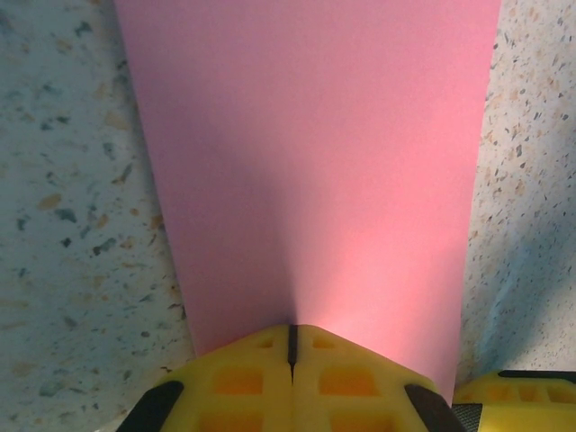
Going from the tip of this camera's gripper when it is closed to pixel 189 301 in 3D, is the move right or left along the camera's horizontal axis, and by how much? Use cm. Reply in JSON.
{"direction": "left", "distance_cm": 2.2}

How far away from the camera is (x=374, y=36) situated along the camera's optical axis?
7.6 cm

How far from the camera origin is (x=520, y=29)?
99mm

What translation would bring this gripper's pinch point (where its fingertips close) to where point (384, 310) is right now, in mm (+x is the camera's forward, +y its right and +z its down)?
(18, 29, -4)

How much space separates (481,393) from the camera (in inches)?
6.24

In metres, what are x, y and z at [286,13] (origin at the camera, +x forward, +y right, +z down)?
(0.065, 0.000, -0.038)

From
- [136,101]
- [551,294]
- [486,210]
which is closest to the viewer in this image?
[136,101]

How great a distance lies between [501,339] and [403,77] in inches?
6.03

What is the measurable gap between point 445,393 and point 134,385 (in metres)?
0.138

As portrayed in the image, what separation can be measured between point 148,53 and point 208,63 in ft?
0.033

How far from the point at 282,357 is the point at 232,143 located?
44 millimetres

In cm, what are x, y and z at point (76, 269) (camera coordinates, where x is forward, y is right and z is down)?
(6.1, -3.7, 0.9)

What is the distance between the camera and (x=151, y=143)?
6.0cm

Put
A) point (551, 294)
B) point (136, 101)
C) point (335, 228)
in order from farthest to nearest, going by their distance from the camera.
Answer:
point (551, 294) → point (335, 228) → point (136, 101)

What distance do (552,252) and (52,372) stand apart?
20.1 centimetres

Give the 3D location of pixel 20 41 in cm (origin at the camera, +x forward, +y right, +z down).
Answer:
(4.7, -3.6, -2.3)

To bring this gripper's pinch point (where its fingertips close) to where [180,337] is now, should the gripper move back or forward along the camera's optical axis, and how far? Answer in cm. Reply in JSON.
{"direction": "back", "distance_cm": 1.7}

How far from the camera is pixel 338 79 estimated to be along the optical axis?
7.5cm

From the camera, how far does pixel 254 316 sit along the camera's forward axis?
0.281 ft

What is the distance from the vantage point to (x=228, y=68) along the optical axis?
63mm

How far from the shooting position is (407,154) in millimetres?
92

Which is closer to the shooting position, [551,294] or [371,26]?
[371,26]

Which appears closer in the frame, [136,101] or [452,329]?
[136,101]

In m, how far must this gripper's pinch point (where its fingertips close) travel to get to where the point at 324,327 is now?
0.012

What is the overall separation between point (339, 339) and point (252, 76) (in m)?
0.060

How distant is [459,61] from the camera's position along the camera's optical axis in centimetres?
9.0

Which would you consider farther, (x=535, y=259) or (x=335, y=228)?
(x=535, y=259)
